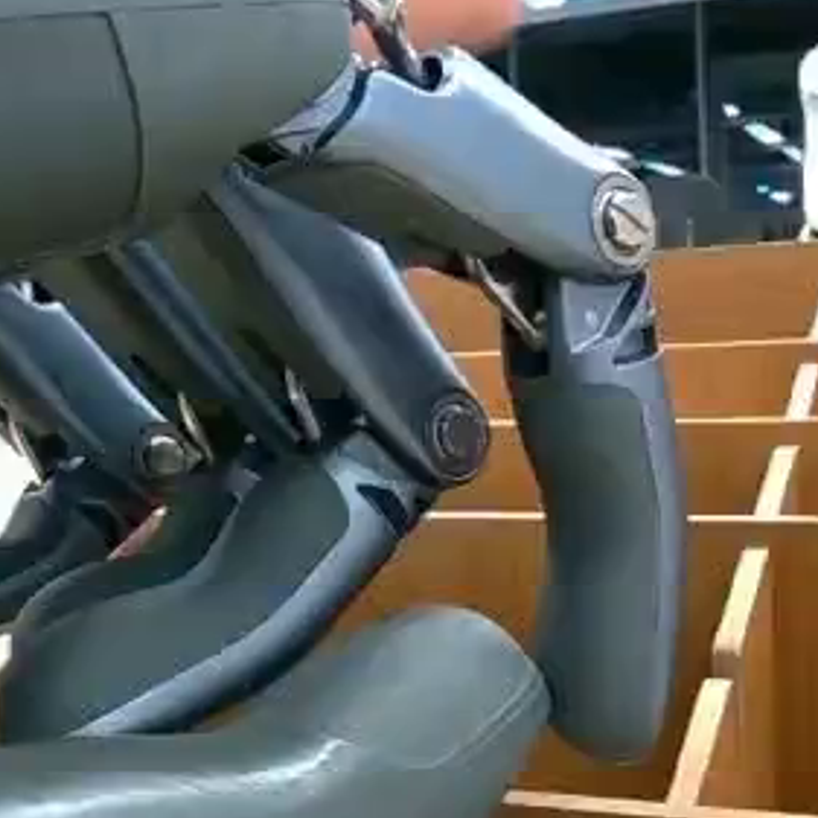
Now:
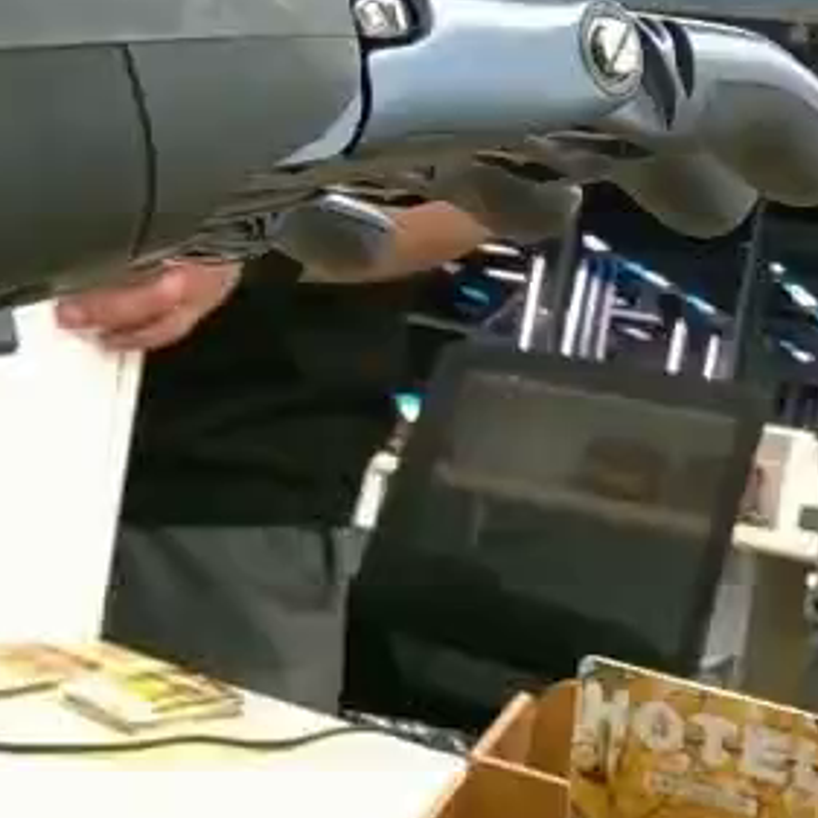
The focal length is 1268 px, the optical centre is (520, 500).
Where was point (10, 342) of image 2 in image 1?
out of view
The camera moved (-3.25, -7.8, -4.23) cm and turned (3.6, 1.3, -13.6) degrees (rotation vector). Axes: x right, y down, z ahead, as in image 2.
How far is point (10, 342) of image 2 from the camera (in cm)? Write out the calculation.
Match in image 1: out of view, so can't triangulate
Depth by eye: about 59.0 cm
